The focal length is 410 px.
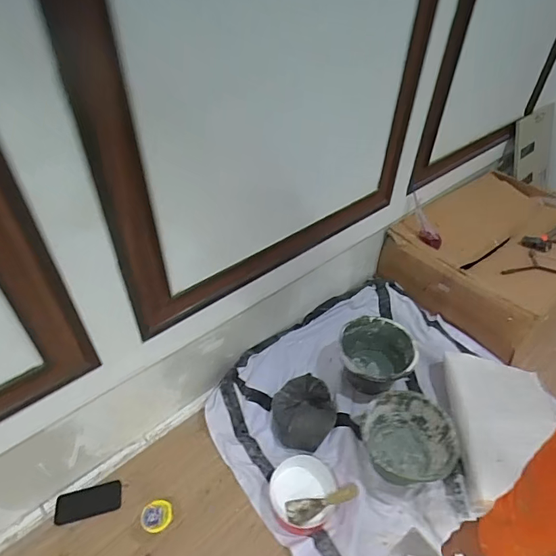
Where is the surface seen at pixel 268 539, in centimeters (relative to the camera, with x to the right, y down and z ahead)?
(-2.5, 66.7, 103.7)

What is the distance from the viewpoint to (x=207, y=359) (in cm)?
126.2

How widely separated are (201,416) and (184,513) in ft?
0.874

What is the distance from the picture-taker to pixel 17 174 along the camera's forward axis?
638 millimetres

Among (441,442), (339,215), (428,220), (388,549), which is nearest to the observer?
(388,549)

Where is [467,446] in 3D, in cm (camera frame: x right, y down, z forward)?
(55.4, 49.0, 118.5)

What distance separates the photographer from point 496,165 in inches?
83.51

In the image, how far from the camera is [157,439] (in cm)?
125.5

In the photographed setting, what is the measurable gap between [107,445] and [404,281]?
1169mm

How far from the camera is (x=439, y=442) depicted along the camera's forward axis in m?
1.134

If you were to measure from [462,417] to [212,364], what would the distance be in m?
0.793

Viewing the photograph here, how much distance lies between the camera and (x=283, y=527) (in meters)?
1.045

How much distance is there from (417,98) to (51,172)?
2441 millimetres

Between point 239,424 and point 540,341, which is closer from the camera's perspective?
point 239,424

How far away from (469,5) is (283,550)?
2236 millimetres

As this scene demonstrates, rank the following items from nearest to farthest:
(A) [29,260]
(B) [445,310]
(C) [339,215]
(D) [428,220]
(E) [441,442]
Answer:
(A) [29,260]
(E) [441,442]
(C) [339,215]
(B) [445,310]
(D) [428,220]

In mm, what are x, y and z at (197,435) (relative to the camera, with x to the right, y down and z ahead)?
(-245, 476, 1229)

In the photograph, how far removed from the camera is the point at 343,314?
1.574m

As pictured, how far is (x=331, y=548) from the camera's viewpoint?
40.63 inches

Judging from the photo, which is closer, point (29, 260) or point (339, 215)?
point (29, 260)

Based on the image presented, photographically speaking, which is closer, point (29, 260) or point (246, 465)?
point (29, 260)

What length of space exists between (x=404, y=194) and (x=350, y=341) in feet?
2.131

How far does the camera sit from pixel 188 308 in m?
1.071
